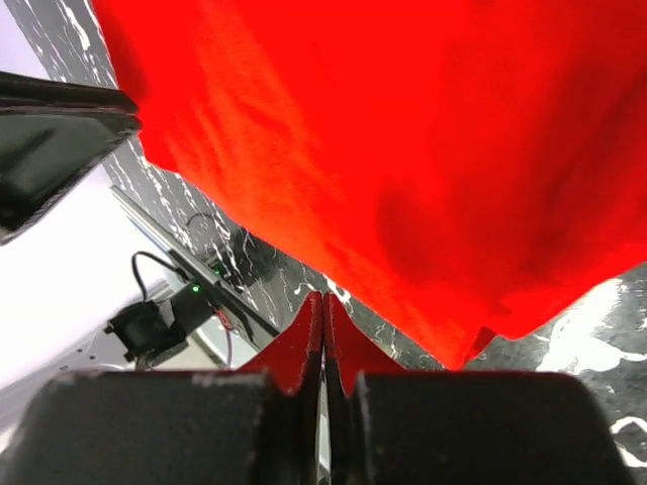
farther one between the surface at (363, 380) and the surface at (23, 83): The surface at (23, 83).
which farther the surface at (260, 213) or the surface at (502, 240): The surface at (260, 213).
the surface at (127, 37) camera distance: 19.2 centimeters.
